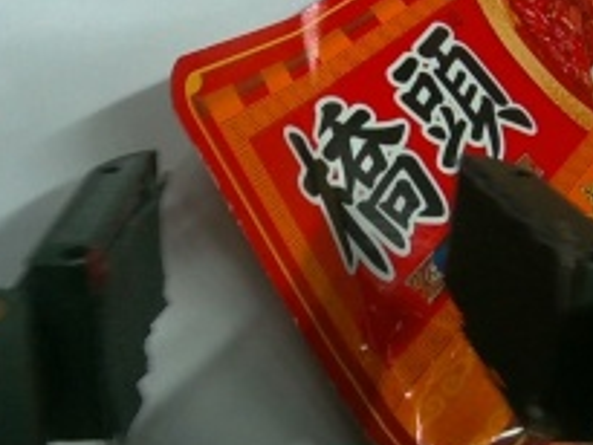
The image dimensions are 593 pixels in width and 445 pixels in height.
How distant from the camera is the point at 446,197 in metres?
0.127

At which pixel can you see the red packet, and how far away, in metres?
[504, 82], 0.145 metres

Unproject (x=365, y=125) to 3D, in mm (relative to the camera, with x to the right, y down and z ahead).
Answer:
(13, -19, 123)

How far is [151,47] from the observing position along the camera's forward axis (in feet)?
0.409

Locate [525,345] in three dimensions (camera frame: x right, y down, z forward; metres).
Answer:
(0.028, 0.015, 0.080)

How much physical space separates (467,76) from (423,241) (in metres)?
0.043

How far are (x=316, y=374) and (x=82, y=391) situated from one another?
0.049 m

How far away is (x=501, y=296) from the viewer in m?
0.085

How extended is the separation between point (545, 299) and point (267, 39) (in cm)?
6.7

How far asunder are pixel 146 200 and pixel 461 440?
0.214ft

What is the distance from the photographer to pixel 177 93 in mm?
93

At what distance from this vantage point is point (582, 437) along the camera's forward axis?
77 millimetres

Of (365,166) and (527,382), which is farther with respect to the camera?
(365,166)

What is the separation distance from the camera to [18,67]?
4.37 inches

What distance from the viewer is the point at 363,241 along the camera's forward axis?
115 millimetres

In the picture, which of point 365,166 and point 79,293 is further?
point 365,166

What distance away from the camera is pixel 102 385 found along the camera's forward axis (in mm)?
70

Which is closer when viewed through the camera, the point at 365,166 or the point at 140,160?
the point at 140,160
